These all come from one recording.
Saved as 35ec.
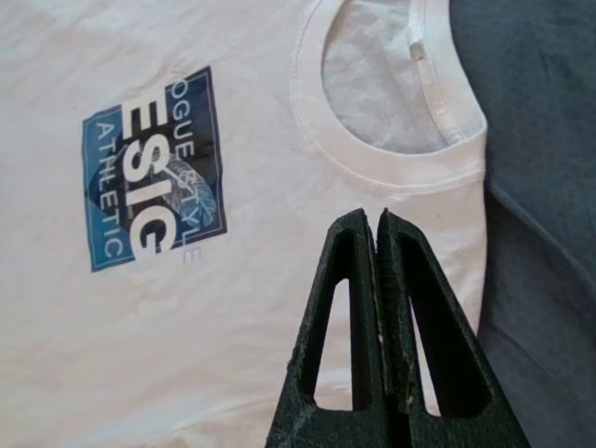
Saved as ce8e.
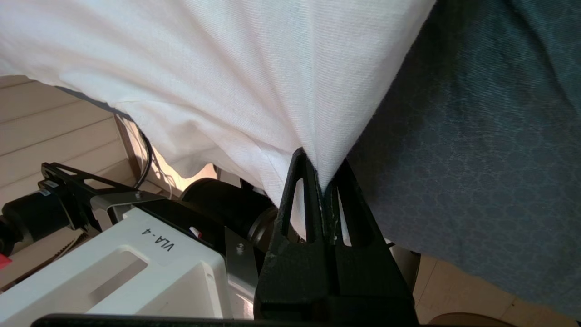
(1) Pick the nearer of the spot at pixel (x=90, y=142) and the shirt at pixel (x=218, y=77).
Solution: The shirt at pixel (x=218, y=77).
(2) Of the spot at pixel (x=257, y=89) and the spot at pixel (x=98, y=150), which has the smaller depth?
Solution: The spot at pixel (x=257, y=89).
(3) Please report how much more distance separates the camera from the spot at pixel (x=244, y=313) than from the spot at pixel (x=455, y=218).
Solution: 7.2 in.
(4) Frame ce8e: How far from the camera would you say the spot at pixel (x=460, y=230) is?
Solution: 5.7 in.
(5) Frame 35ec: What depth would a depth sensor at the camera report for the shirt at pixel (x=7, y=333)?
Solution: 21.5 in.
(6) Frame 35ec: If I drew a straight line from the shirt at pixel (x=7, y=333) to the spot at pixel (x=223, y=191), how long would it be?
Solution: 10.0 in.
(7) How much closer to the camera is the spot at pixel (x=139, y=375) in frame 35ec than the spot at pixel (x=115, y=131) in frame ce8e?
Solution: 40.8 in.
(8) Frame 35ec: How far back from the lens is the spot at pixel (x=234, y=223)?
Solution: 18.0 in.
